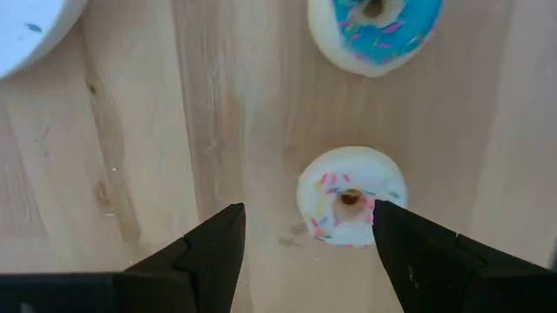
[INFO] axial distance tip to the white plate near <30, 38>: 4 centimeters.
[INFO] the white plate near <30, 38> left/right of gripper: Left.
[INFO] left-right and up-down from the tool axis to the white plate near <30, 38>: 12 centimeters to the left and 6 centimeters up.
